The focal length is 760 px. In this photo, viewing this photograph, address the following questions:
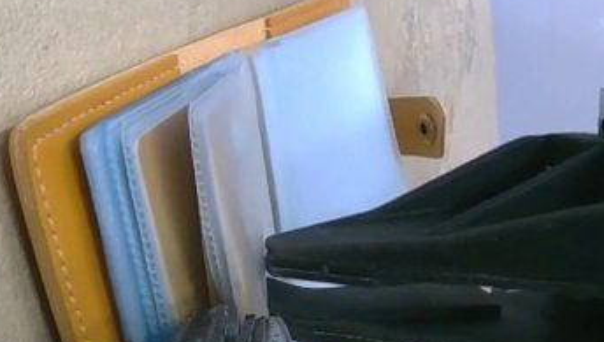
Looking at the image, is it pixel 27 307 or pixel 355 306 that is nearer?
pixel 27 307

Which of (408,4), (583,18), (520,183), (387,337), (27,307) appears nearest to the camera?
(27,307)

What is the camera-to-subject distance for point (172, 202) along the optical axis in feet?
0.50

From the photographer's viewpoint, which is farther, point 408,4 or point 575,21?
point 575,21

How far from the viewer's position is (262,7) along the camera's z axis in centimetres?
21.8

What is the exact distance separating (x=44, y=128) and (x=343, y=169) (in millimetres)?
122

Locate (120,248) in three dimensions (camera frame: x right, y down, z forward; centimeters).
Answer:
(-3.3, 1.4, 13.7)

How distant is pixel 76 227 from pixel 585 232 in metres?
0.09

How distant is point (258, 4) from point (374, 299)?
92mm

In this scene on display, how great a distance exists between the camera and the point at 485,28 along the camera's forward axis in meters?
0.56

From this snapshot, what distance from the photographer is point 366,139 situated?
25.4 centimetres

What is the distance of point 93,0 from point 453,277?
0.09 metres

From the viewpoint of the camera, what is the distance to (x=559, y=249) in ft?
0.46

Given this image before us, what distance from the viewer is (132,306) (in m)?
0.14

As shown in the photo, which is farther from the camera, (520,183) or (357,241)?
(520,183)

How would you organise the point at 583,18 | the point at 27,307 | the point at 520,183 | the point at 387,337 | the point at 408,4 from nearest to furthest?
the point at 27,307, the point at 387,337, the point at 520,183, the point at 408,4, the point at 583,18

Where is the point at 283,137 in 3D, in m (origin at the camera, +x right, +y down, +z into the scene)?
(-0.005, -0.009, 0.203)

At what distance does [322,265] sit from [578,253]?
5.2 centimetres

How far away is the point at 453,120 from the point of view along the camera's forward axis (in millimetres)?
451

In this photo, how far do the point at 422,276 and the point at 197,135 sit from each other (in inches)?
2.17

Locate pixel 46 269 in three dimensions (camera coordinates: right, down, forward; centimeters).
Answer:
(-4.4, 1.7, 12.8)

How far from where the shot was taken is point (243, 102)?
18.4 cm

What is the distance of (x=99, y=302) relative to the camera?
136 millimetres
